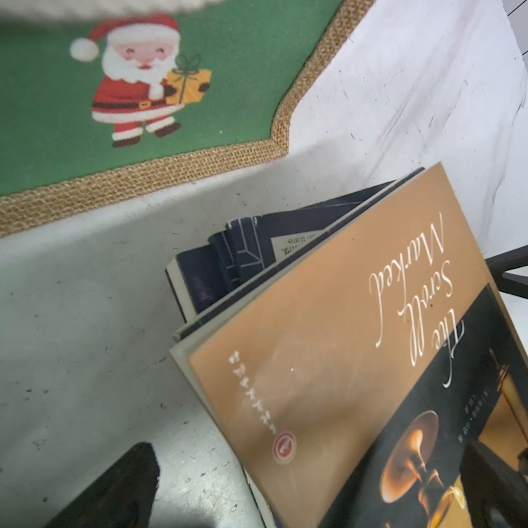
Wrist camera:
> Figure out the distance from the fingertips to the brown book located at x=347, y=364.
3.0 centimetres
